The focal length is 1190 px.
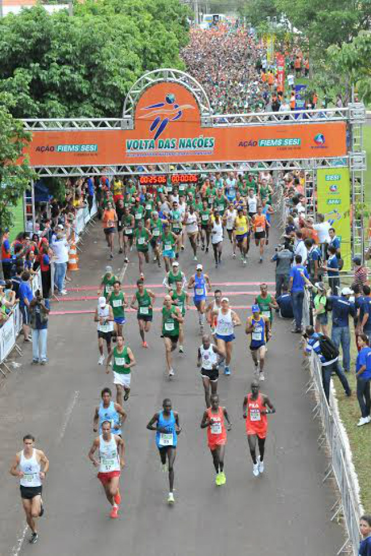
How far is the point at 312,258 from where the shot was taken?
966 inches

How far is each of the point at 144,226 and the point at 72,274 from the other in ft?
7.07

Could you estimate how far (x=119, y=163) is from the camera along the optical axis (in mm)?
27938

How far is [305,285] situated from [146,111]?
7151 millimetres

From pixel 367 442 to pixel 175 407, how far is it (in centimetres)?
347

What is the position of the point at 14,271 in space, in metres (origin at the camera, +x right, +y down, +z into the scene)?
(-3.46, -0.13, 23.95)

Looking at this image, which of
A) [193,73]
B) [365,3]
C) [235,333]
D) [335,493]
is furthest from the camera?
[193,73]

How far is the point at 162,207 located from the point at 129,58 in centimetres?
791

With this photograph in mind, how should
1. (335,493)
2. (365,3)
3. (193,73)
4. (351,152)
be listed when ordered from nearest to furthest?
(335,493)
(351,152)
(365,3)
(193,73)

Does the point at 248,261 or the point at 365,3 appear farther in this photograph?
the point at 365,3

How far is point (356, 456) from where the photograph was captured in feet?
52.7

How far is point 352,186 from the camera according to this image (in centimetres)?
2794

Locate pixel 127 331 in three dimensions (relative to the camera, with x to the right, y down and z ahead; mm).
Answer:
(-1151, 1054, 23453)

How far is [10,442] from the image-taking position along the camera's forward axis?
17.6 meters

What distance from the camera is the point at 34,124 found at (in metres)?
27.7

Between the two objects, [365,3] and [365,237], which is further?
[365,3]

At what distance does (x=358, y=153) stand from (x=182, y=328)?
731 centimetres

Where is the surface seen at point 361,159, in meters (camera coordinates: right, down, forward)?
(4.11, -2.77, 27.70)

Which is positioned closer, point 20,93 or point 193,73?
point 20,93

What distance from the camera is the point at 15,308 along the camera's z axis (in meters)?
22.4

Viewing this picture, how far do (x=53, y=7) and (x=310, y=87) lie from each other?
1447 centimetres

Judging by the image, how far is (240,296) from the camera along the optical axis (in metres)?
26.0

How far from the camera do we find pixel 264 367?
813 inches
